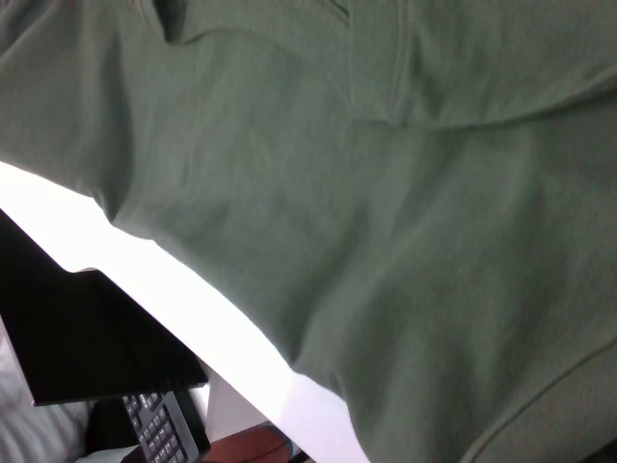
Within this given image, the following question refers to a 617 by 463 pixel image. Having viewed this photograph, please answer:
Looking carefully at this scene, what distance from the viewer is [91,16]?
39.1 cm

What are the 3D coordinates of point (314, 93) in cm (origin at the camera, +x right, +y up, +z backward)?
(0.0, 6.4, -26.5)

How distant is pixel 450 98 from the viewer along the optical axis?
21.4 centimetres

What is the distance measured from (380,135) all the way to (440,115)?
30mm

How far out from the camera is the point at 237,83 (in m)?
0.300

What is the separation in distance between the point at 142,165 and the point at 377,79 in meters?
0.192

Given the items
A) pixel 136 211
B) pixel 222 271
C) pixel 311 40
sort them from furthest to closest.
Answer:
pixel 136 211
pixel 222 271
pixel 311 40

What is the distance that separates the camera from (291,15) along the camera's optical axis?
268mm

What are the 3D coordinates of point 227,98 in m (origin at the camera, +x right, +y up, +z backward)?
(-0.046, 0.071, -0.306)

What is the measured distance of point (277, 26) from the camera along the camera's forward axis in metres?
0.274

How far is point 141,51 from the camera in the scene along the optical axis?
0.362 metres

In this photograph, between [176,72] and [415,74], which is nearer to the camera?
[415,74]

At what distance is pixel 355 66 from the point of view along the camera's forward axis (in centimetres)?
24.3

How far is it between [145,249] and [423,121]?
223 mm

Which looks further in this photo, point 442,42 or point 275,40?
point 275,40

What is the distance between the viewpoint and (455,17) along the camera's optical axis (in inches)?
8.29

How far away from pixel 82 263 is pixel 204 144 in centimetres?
17.8

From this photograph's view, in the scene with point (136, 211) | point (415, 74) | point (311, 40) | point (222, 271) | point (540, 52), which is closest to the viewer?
point (540, 52)

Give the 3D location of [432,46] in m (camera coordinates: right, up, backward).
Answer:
(0.044, 0.069, -0.217)

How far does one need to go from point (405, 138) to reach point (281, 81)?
78mm

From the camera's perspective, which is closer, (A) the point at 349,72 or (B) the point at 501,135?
(B) the point at 501,135

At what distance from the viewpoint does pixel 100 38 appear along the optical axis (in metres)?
0.383

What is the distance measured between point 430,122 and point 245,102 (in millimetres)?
111
